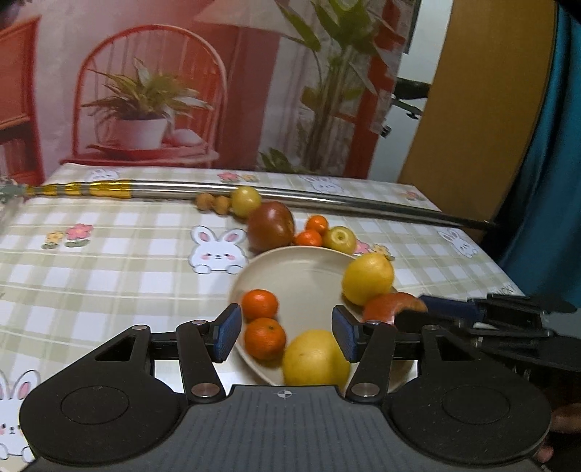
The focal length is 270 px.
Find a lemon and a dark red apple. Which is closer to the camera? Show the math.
Lemon: pixel (367, 277), depth ≈ 27.1 cm
Dark red apple: pixel (270, 226), depth ≈ 31.9 cm
Comparison: 27.1 < 31.9
Closer: lemon
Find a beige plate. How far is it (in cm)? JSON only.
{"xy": [302, 276], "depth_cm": 32.2}
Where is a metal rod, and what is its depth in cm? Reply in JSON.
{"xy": [326, 199], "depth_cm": 46.3}
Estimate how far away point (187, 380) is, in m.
0.063
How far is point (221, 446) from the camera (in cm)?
4.2
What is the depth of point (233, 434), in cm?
4.6
